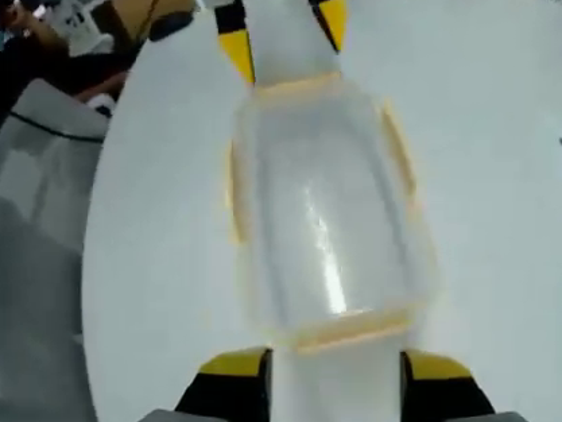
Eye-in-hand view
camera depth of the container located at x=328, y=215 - 23cm
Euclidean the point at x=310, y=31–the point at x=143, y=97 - 26cm
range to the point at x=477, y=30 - 30cm
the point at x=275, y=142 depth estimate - 27cm
